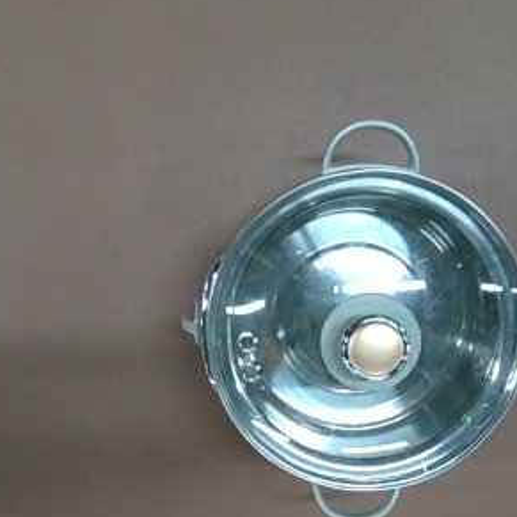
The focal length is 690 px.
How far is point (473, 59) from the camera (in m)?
0.598
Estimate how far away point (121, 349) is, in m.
0.649
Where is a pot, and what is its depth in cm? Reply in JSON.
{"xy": [357, 326], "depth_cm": 46.4}
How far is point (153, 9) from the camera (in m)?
0.596
